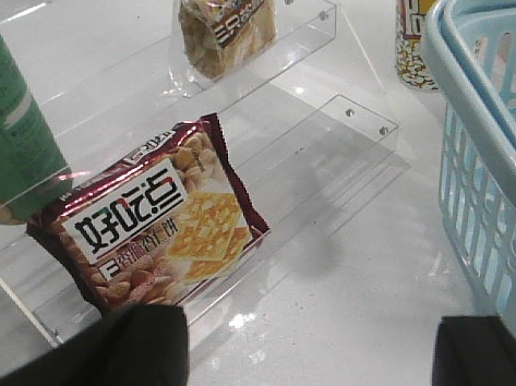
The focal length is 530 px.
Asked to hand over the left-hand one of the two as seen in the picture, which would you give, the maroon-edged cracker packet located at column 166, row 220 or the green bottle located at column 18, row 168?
The green bottle.

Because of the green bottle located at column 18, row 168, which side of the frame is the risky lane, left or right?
Left.

